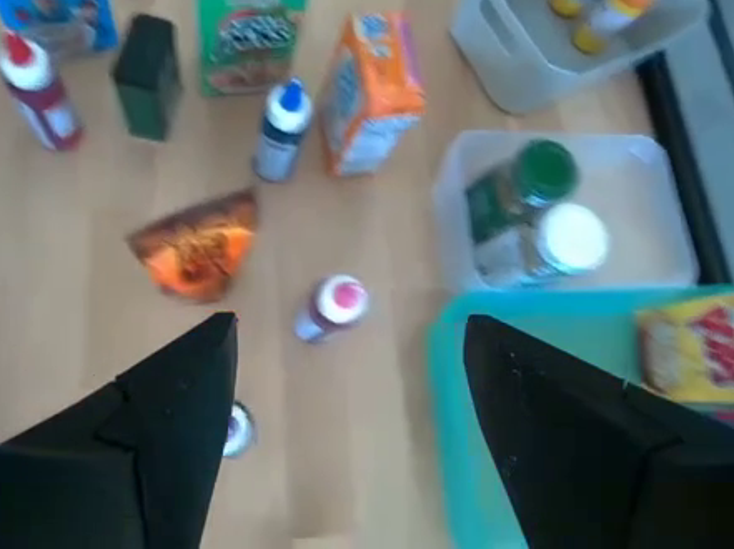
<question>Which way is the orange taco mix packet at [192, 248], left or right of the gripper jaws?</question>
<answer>left</answer>
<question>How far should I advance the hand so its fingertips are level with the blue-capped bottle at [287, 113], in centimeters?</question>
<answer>27.0 cm</answer>
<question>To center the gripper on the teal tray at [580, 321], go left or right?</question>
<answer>right</answer>
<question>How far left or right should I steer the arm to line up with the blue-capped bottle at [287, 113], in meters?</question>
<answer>0.023 m left</answer>
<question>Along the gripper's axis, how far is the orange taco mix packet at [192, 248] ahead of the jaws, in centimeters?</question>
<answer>21.8 cm</answer>
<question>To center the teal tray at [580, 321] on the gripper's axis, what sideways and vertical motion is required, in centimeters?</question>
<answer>22.0 cm right; 16.4 cm down</answer>
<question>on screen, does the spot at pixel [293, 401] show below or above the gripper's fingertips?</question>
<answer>below</answer>
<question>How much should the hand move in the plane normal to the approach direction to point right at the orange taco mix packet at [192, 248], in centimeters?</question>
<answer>8.1 cm left; 6.4 cm down</answer>
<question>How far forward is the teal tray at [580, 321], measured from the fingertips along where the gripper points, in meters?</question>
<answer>0.307 m</answer>
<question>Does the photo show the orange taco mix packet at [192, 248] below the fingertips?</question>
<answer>no</answer>
